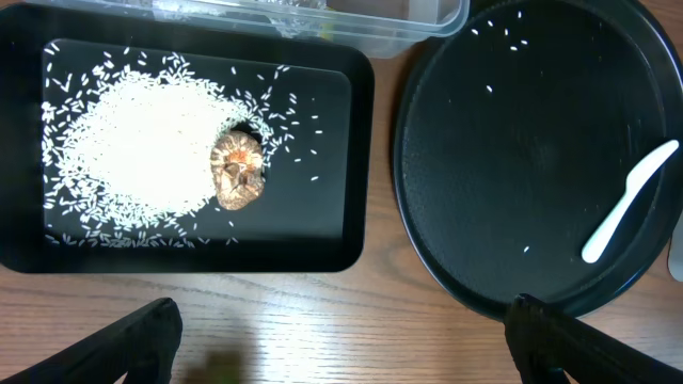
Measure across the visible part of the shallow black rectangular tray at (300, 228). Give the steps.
True size ≈ 19.5 cm
Edges: (186, 26), (186, 271)
Size in pixels = 271 - 26 = 245 px
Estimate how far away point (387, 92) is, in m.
0.330
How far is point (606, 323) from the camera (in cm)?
41.3
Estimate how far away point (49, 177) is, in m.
0.274
